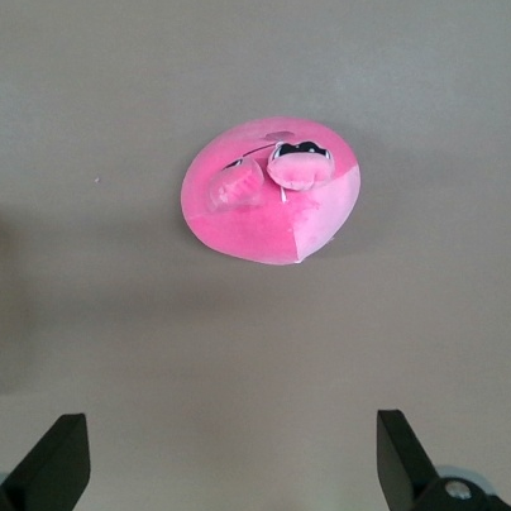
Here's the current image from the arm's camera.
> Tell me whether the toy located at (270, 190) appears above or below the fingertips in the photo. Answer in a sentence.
In the photo, the toy located at (270, 190) is above the fingertips.
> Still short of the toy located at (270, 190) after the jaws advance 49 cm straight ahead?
No.
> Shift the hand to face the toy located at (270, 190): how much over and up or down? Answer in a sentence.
To aim the arm at the toy located at (270, 190), jog it 1.7 cm right and 7.4 cm up.
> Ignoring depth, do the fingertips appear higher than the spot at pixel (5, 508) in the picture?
Yes.
